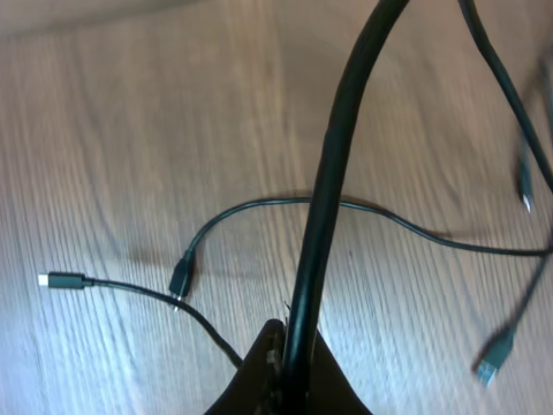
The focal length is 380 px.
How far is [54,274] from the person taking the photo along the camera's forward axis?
32.3cm

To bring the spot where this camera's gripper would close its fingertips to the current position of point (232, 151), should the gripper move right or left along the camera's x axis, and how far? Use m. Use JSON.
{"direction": "left", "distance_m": 0.041}

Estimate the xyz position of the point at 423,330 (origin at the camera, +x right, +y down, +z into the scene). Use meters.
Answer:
(0.119, 0.100, 0.297)

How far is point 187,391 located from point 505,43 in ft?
1.290

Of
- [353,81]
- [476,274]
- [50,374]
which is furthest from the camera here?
[50,374]

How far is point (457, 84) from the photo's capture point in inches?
11.99

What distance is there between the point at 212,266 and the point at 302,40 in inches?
8.10

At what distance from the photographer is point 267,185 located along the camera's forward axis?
31.4cm

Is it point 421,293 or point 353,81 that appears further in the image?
point 421,293

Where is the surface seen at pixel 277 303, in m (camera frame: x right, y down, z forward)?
(0.001, 0.079, 0.308)

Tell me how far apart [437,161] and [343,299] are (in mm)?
137

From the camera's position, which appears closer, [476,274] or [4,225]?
[476,274]

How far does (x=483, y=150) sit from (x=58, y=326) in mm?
385

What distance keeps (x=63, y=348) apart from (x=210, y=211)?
169mm

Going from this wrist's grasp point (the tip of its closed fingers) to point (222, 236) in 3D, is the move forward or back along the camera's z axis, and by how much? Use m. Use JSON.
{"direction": "forward", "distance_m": 0.220}

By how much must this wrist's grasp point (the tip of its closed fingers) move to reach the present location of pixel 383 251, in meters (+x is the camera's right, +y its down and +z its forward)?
(0.084, 0.003, 0.208)

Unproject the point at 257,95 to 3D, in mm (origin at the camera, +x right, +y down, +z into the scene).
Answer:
(-16, -95, 319)

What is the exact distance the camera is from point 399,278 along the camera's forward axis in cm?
30.1

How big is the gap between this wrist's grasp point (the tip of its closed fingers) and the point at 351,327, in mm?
224

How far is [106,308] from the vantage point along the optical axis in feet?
1.049

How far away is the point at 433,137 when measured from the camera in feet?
0.998

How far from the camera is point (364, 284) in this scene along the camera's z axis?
0.303 m

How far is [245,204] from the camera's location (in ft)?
1.030

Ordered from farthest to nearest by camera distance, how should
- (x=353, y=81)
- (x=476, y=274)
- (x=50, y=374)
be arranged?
1. (x=50, y=374)
2. (x=476, y=274)
3. (x=353, y=81)

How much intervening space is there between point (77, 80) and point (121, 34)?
55 mm

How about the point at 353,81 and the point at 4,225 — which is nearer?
the point at 353,81

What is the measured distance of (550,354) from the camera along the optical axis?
0.287 meters
